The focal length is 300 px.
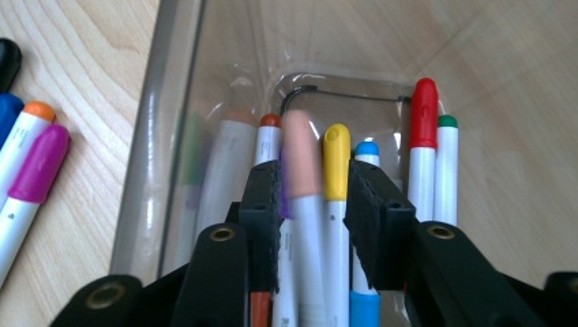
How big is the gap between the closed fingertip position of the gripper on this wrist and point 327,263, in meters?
0.076

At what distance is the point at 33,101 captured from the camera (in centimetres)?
17.8

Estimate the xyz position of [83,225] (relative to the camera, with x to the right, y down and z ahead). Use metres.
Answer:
(-0.125, 0.038, 0.180)

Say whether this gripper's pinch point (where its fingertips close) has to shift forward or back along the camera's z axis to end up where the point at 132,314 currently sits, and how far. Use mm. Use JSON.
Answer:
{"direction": "back", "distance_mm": 62}

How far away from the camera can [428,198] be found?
0.178m

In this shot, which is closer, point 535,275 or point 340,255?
point 340,255

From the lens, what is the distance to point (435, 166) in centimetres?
18.3

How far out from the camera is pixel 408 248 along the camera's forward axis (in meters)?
0.073

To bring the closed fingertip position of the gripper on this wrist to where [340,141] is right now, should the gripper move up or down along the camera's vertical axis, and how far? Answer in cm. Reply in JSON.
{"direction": "up", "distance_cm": 2.0}

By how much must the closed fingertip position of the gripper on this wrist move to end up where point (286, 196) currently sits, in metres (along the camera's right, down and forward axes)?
(-0.010, 0.013, 0.059)

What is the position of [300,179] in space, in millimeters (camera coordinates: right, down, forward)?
(7, 9, 171)

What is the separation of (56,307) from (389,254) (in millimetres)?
198

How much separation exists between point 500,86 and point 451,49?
44 mm

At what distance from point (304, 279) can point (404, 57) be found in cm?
15.8

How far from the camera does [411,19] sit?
203 millimetres

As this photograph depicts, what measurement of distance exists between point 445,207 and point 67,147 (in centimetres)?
23.8

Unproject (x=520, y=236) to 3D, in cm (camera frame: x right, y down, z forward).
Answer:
(15.5, 4.9, 19.6)

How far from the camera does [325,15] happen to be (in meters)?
0.203

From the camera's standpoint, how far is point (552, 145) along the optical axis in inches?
8.19

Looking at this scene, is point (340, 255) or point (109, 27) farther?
point (109, 27)

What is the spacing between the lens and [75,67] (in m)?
0.196

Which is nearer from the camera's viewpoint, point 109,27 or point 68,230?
point 68,230

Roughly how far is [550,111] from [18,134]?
34.9cm

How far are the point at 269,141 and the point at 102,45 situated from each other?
134 millimetres

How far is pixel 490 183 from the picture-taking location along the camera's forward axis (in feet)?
0.654
